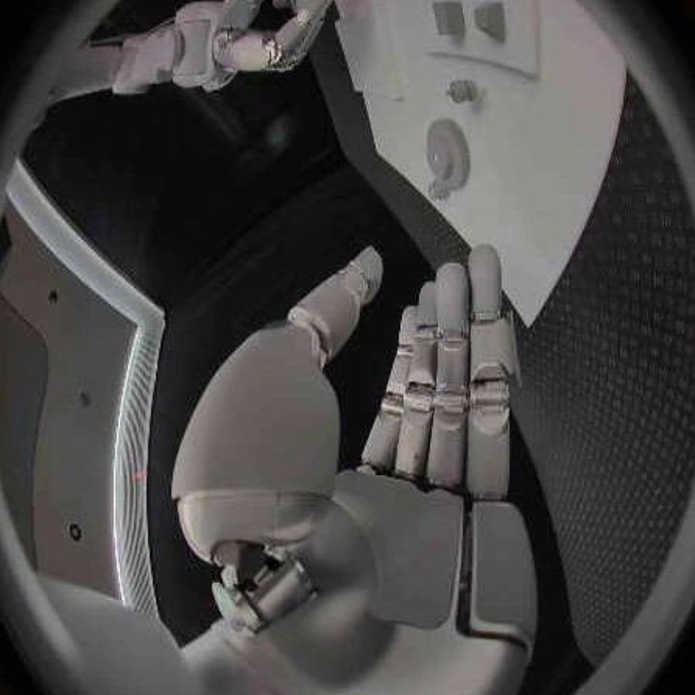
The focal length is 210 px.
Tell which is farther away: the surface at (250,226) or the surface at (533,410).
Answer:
That's the surface at (250,226).
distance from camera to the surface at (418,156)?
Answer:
That's 224 millimeters.
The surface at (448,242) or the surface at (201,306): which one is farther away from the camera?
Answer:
The surface at (201,306).
